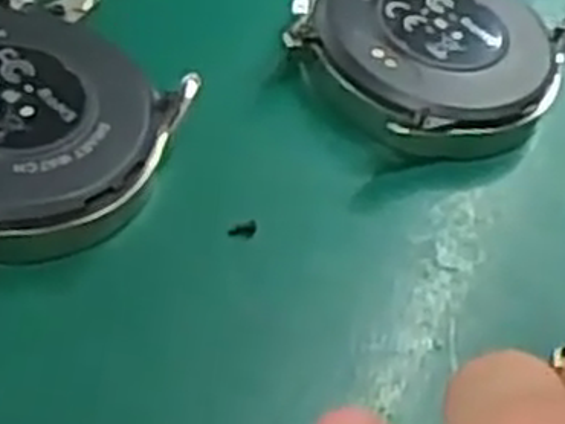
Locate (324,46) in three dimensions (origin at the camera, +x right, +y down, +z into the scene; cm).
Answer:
(0.7, -2.8, 19.4)

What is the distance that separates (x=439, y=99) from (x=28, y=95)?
2.63 inches

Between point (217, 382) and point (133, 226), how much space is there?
0.092ft

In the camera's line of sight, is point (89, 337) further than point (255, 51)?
No

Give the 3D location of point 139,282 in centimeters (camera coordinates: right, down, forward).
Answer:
(-2.1, 1.0, 16.5)

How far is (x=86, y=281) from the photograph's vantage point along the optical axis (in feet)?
0.533

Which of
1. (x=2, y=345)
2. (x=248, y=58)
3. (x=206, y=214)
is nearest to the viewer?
(x=2, y=345)

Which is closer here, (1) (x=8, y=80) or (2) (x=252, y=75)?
(1) (x=8, y=80)

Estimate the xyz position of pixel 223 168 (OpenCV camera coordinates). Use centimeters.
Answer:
(-0.9, -0.7, 18.1)

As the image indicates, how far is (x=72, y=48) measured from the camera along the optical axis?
17.9 centimetres

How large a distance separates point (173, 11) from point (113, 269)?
0.193 ft

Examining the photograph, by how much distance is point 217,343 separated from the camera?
16.2 centimetres

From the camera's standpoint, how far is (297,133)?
0.620 ft

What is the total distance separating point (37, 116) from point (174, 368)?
42 mm

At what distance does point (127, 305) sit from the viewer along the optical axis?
162 millimetres

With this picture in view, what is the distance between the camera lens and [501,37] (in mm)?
202

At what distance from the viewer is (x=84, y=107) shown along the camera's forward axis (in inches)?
6.70

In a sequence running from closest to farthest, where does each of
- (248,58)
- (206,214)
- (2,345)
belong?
(2,345) → (206,214) → (248,58)

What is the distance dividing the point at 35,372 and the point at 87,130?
0.037 meters

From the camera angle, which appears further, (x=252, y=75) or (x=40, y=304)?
(x=252, y=75)

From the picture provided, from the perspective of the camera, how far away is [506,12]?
0.208 metres

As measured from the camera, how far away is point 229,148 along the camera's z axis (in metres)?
0.183
